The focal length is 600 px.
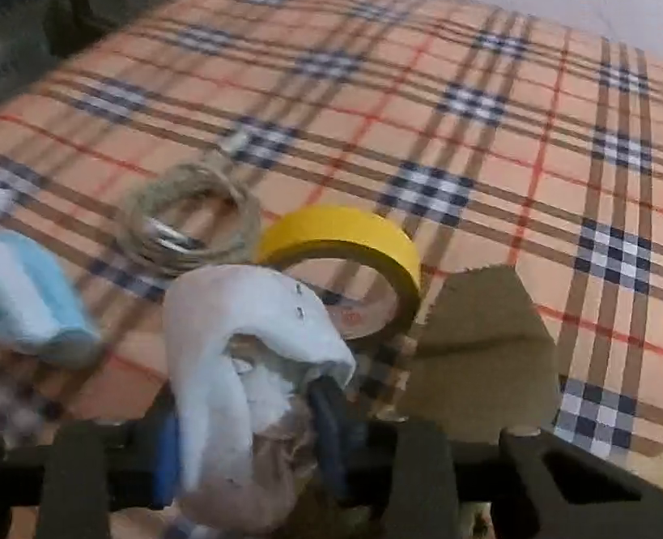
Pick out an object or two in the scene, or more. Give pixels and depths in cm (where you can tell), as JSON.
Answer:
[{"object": "coiled cable", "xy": [187, 216]}, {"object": "yellow tape roll", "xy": [341, 240], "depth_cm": 19.1}, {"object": "olive cloth", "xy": [486, 345], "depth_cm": 17.7}, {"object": "blue face mask", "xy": [33, 305], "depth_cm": 19.6}, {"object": "rolled white sock", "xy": [244, 353], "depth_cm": 13.5}]

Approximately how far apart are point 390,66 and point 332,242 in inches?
9.19

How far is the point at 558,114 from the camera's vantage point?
1.169 ft

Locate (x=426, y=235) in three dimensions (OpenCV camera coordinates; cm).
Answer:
(4.4, -1.5, 27.6)

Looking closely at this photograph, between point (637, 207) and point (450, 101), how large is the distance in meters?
0.13

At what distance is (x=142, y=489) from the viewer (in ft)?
0.28

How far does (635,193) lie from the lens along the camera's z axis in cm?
30.5

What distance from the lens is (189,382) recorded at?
0.13m

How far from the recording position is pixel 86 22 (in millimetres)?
1211

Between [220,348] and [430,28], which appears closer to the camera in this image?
[220,348]

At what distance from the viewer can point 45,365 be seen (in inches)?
8.53

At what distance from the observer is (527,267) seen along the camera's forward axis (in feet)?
0.86

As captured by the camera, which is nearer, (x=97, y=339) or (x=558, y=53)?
(x=97, y=339)

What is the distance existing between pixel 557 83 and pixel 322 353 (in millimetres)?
329

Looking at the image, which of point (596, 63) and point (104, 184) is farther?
point (596, 63)

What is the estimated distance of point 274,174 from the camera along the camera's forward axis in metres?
0.30

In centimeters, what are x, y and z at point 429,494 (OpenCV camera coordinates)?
(1.3, 2.9, 7.5)

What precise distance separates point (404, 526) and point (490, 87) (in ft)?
1.17
